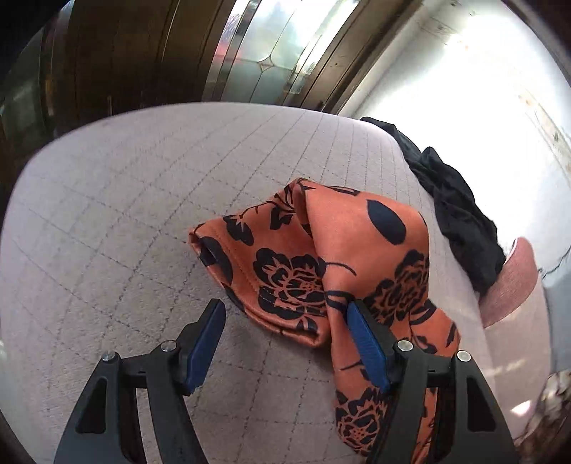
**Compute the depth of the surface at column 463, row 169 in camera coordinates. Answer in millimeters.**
Depth: 582 millimeters.

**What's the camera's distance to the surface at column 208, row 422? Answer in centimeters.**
The depth is 10.7 centimeters.

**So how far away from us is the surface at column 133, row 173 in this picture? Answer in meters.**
The surface at column 133, row 173 sits about 0.172 meters away.

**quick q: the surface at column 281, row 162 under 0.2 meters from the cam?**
no

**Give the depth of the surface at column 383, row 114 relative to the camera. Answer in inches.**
I'd say 30.6 inches.

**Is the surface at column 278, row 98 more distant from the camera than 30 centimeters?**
yes

